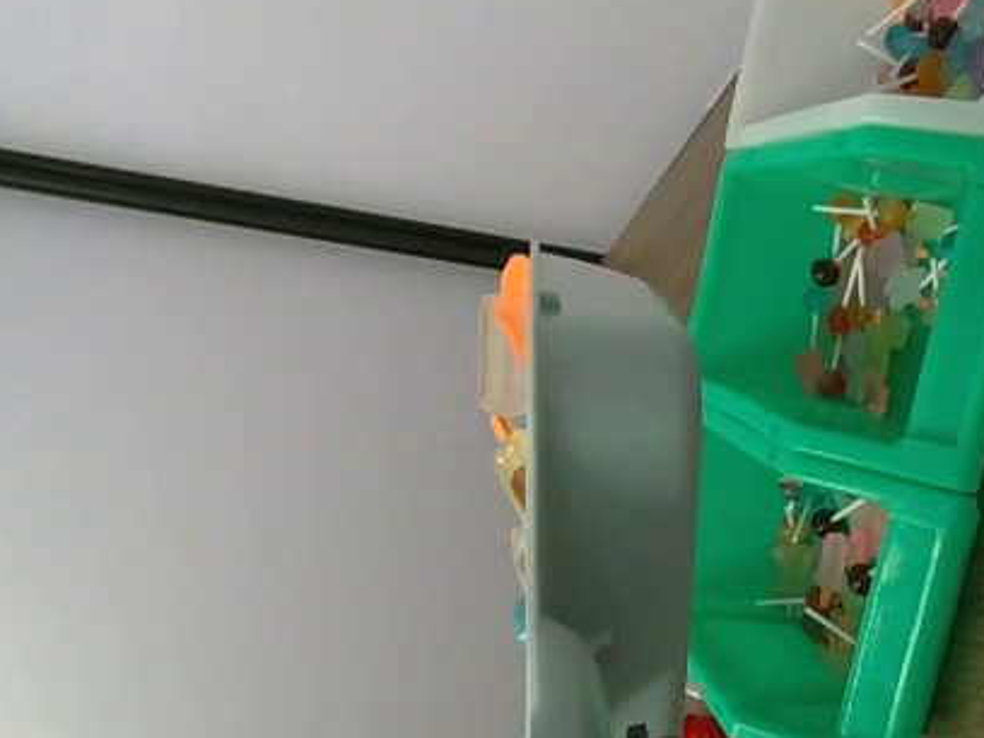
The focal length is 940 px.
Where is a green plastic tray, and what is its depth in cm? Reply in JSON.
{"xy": [949, 379], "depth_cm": 33.3}
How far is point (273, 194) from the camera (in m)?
0.962
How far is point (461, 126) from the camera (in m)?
0.823
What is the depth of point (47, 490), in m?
0.878
